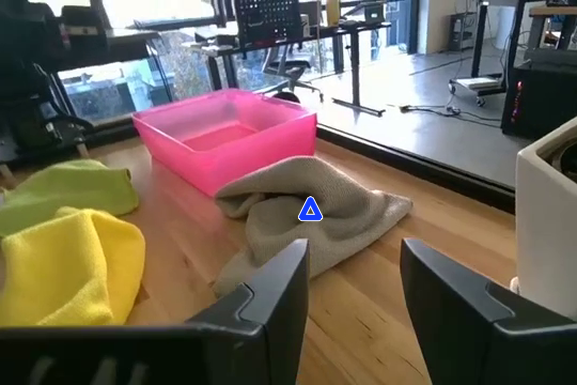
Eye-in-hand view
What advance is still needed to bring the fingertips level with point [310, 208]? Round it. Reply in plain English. Around 21 cm forward.
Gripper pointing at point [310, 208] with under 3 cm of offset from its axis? no
